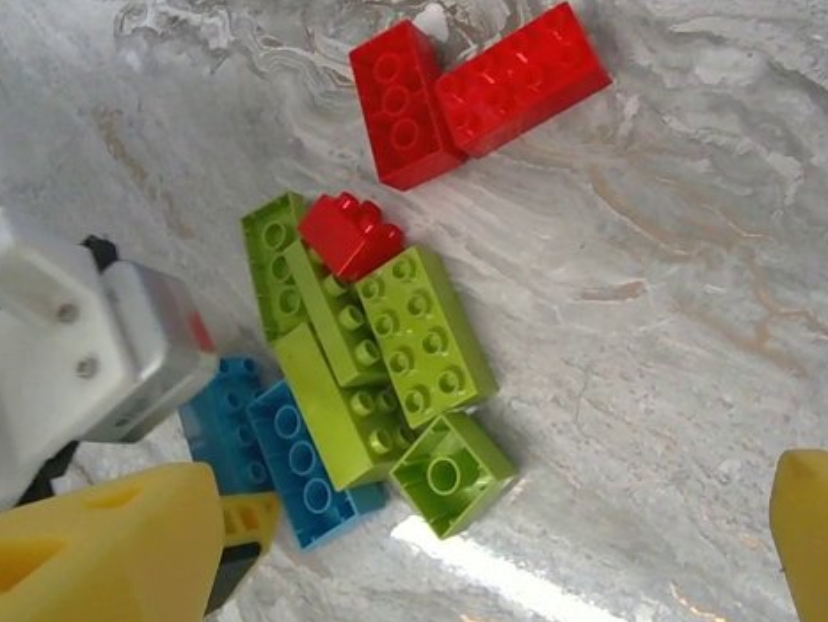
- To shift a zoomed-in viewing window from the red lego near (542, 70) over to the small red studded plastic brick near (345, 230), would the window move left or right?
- left
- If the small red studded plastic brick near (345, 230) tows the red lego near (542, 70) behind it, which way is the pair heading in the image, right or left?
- left
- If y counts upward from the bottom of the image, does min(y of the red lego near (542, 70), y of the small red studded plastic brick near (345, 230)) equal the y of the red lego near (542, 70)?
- no
